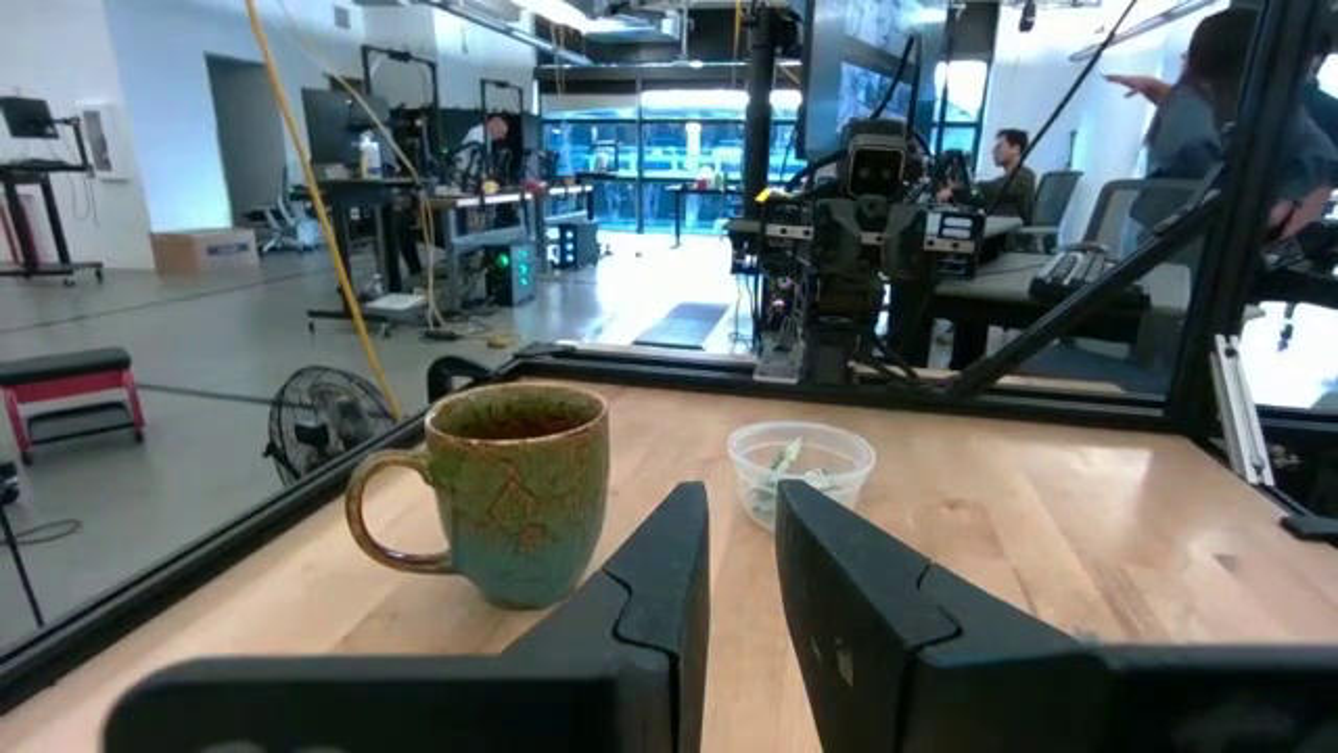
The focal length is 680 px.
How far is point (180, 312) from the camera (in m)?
4.435
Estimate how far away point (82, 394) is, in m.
2.540
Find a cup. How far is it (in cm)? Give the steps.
Pixel: (513, 461)
Opposite edges: (409, 451), (602, 518)
Apparent size = √((602 - 409)² + (518 - 451)²) = 204 px
Actual size ≈ 11.3 cm
Depth = focal length · actual size / apparent size = 680 · 11.3 / 204 = 37.7 cm
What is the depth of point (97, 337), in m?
3.831
